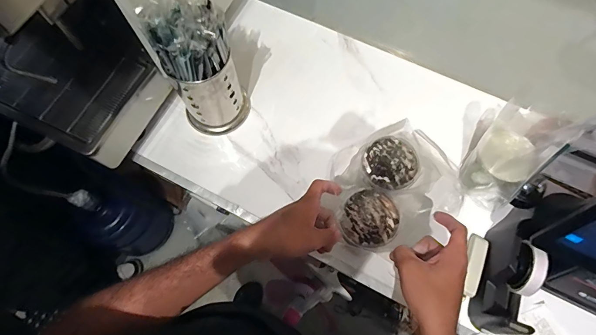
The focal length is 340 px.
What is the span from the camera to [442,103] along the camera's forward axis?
733 millimetres

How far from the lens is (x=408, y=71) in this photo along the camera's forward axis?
0.766 metres

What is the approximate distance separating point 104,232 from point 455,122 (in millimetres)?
1017

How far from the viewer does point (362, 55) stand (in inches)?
30.55

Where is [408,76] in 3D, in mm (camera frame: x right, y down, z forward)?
(243, -201, 758)

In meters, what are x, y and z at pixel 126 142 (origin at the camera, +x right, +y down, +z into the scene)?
(-0.321, -0.048, 0.641)

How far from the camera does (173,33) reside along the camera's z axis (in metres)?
0.493

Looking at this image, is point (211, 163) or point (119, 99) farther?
point (211, 163)

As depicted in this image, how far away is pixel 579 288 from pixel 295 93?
60.4 cm

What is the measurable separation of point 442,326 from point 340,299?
1.013m

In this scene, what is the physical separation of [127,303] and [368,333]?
3.709 ft

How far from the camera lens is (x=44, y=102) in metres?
0.609

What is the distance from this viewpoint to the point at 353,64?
0.765m

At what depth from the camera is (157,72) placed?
651mm

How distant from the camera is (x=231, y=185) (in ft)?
2.244

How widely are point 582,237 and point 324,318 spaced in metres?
1.017

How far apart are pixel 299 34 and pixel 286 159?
0.303m

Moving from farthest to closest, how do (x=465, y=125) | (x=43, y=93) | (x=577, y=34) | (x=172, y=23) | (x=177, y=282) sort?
(x=577, y=34) → (x=465, y=125) → (x=43, y=93) → (x=172, y=23) → (x=177, y=282)

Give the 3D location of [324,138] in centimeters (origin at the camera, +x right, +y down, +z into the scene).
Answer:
(5.6, -6.2, 72.1)

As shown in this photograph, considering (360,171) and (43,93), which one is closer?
(360,171)

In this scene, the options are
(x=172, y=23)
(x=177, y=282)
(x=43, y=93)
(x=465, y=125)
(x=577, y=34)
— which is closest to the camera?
(x=177, y=282)

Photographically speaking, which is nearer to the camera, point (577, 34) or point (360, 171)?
point (360, 171)

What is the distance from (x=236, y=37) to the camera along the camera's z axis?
80.3 cm
